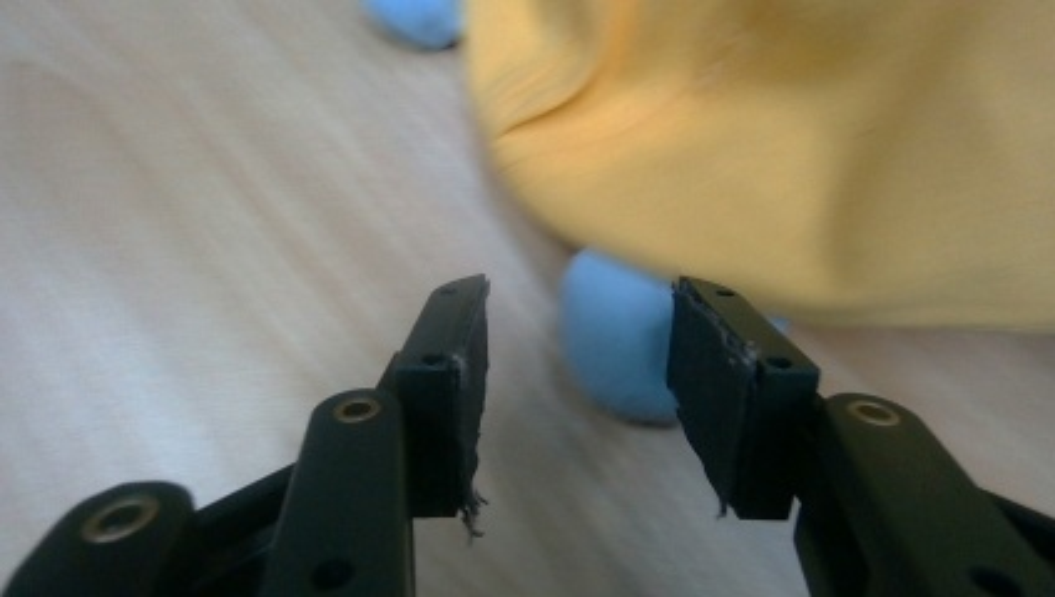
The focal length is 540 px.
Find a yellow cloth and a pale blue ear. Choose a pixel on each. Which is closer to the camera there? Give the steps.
Yellow cloth: at (792, 148), depth ≈ 10.1 cm
Pale blue ear: at (419, 31), depth ≈ 15.3 cm
Comparison: 10.1 < 15.3
Answer: yellow cloth
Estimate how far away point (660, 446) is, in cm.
12.4
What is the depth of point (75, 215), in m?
0.128
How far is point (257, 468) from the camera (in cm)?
11.1
